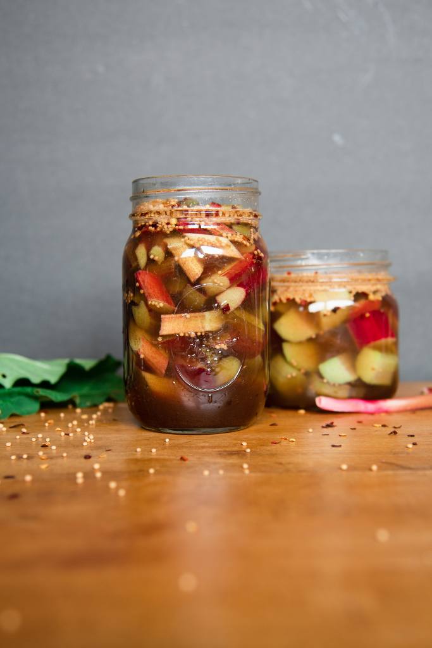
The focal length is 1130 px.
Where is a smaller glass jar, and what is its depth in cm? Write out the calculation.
Location: (331, 327)
Edge pixels: (330, 396), (335, 250)
Size in the image = √((335 - 330)² + (396 - 250)²) = 146 px
True size ≈ 10.9 cm
Depth = focal length × true size / size in the image = 1130 × 10.9 / 146 = 84.4 cm
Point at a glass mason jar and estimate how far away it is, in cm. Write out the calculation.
Location: (195, 304)
Edge pixels: (195, 176), (197, 432)
Size in the image = √((197 - 195)² + (432 - 176)²) = 256 px
True size ≈ 17.2 cm
Depth = focal length × true size / size in the image = 1130 × 17.2 / 256 = 75.9 cm
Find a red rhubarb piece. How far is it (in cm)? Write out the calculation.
Location: (370, 328)
Edge pixels: (351, 333), (389, 323)
Size in the image = √((389 - 351)² + (333 - 323)²) = 39 px
True size ≈ 2.9 cm
Depth = focal length × true size / size in the image = 1130 × 2.9 / 39 = 84.0 cm
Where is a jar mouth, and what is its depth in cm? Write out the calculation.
Location: (191, 185)
Edge pixels: (132, 186), (258, 183)
Size in the image = √((258 - 132)² + (186 - 183)²) = 126 px
True size ≈ 8.6 cm
Depth = focal length × true size / size in the image = 1130 × 8.6 / 126 = 77.1 cm
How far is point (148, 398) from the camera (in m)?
0.76
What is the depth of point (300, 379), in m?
0.84
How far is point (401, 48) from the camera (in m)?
1.02
